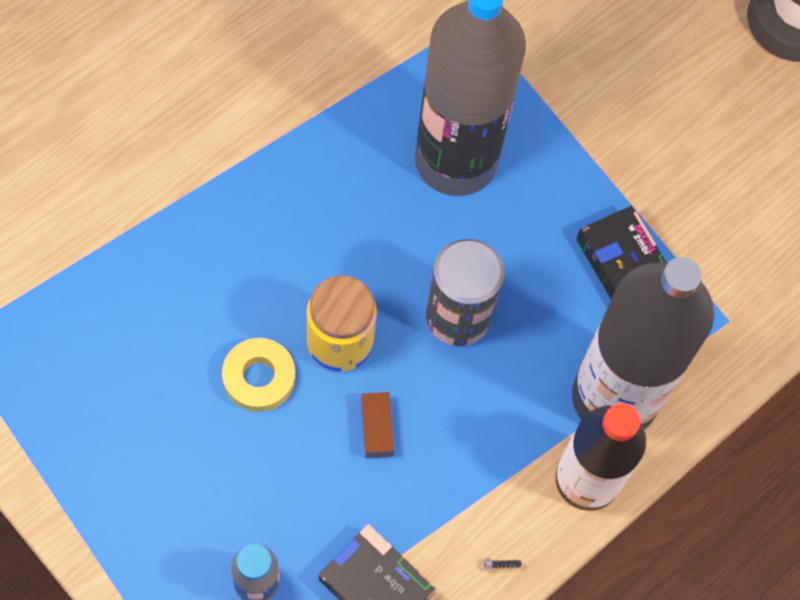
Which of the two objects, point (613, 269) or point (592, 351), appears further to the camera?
point (613, 269)

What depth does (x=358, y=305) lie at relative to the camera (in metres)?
1.51

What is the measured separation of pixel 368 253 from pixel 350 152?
0.12 meters

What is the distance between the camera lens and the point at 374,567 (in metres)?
1.50

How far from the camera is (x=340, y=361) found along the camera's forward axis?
156.4cm

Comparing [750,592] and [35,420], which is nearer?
[35,420]

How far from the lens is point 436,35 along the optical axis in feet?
4.81

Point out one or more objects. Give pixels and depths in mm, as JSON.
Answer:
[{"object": "jar", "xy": [341, 323], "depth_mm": 1506}, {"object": "bolt", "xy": [501, 564], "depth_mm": 1525}]

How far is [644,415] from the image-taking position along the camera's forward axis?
1525mm

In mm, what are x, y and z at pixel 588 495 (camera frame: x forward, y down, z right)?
(1509, 182, 176)

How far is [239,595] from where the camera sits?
4.924ft

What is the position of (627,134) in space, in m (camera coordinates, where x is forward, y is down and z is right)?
(1.714, -0.175, 0.241)

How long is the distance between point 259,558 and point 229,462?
14.7 cm

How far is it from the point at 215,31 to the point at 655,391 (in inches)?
24.81

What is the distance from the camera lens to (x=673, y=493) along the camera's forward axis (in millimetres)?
2261

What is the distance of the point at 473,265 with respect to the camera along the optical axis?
1.51 meters

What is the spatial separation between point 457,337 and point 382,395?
0.308 ft

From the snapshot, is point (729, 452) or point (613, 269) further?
point (729, 452)
